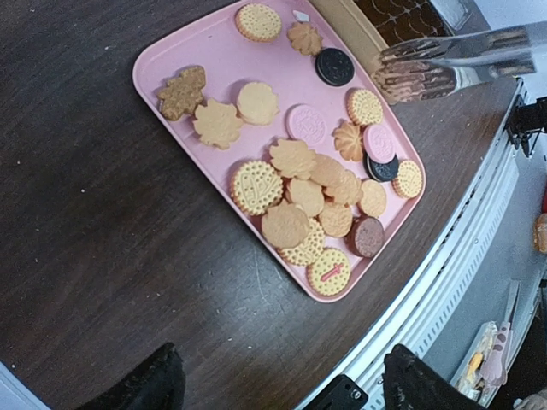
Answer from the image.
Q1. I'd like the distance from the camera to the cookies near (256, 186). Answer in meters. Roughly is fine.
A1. 0.25

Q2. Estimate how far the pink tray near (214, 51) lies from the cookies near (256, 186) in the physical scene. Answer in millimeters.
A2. 139

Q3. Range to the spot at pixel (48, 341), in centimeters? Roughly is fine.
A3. 18

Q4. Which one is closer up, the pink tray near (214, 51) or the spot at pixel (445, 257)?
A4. pink tray near (214, 51)

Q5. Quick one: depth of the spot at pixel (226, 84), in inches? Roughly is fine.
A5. 10

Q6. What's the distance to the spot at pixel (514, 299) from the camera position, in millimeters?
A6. 453

